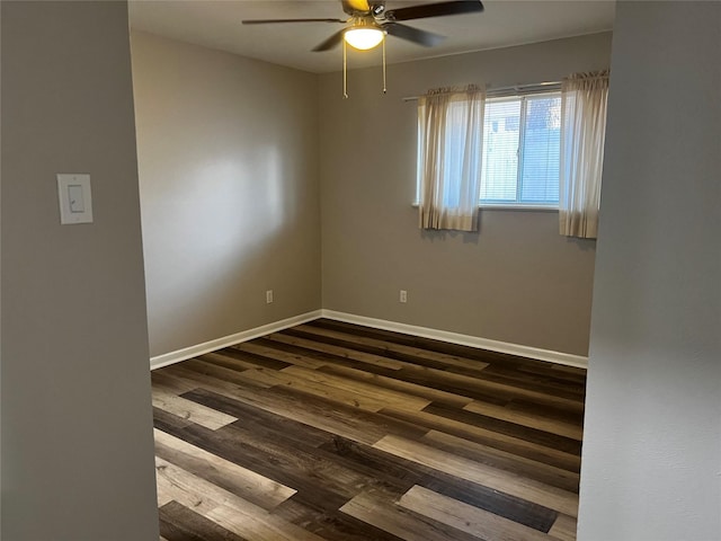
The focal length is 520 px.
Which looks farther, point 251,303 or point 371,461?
point 251,303

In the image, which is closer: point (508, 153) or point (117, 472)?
point (117, 472)

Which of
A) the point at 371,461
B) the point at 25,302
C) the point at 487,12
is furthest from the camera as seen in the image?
the point at 487,12

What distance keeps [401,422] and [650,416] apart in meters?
1.94

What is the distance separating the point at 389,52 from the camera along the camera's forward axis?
416 cm

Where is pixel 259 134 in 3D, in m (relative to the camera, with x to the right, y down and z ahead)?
(-0.88, -1.19, 4.54)

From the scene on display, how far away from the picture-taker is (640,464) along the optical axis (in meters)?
1.23

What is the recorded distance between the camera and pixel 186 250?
4.07 meters

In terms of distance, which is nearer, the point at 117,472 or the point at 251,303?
the point at 117,472

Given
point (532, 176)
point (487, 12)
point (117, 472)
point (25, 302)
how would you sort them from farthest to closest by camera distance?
1. point (532, 176)
2. point (487, 12)
3. point (117, 472)
4. point (25, 302)

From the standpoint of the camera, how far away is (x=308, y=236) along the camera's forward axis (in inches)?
204

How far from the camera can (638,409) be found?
1.21 metres

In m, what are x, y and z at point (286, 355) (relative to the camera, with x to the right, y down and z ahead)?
(-0.60, 0.69, 4.21)

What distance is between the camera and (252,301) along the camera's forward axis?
15.4ft

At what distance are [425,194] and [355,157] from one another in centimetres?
89

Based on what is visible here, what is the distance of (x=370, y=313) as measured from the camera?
16.7 feet

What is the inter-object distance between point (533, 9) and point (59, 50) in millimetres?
2811

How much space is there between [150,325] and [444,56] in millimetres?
3143

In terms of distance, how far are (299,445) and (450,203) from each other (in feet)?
8.02

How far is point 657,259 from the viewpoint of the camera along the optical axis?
3.74 feet

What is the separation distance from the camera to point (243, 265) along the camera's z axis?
457 centimetres

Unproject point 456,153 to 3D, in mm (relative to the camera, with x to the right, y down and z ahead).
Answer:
(785, -950, 4219)

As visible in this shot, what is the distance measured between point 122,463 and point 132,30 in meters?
3.21
